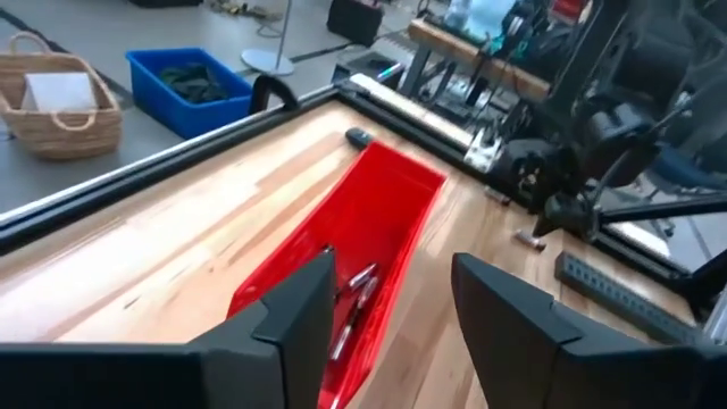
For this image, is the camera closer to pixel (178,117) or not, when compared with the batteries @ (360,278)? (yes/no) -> No.
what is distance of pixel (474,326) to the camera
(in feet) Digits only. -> 0.3
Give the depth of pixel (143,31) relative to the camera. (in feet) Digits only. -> 8.3
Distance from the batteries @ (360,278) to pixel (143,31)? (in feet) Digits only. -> 9.6
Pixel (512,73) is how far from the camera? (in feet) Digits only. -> 4.9
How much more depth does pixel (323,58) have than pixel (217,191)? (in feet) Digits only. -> 9.2
